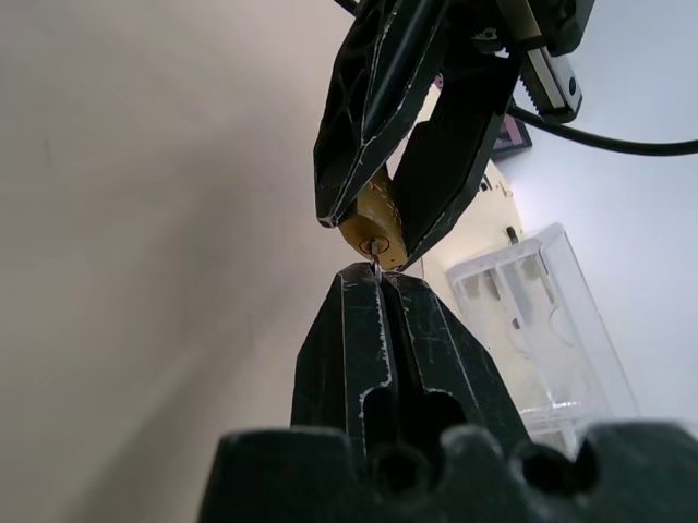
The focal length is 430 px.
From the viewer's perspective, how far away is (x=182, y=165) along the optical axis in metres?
0.186

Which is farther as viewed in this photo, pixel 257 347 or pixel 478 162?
pixel 257 347

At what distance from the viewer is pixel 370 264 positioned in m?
0.104

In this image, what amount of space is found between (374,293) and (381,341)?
0.014 meters

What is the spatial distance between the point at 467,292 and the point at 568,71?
0.966ft

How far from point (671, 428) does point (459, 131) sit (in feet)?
0.330

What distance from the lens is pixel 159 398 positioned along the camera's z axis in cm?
14.1

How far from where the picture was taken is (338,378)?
0.061m

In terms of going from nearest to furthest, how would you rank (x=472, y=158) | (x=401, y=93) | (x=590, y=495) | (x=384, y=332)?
(x=590, y=495) < (x=384, y=332) < (x=401, y=93) < (x=472, y=158)

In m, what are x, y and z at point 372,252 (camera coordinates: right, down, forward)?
(0.008, -0.003, 0.123)

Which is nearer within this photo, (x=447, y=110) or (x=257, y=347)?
(x=447, y=110)

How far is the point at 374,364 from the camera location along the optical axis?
0.062 meters

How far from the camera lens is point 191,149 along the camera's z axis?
193 millimetres

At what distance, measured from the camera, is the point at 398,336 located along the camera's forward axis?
0.233ft

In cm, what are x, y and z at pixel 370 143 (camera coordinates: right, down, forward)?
(0.6, -2.6, 9.6)

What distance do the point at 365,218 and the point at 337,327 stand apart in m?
0.050

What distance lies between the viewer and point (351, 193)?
0.105 meters

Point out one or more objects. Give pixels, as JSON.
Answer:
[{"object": "key", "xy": [374, 262]}]
